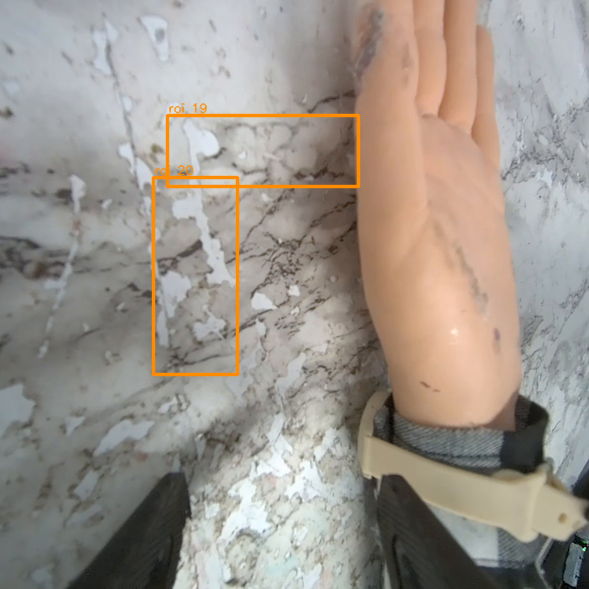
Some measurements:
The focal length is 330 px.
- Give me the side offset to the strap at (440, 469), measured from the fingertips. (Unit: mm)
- 54 mm right.
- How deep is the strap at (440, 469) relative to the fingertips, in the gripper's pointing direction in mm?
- 12 mm.
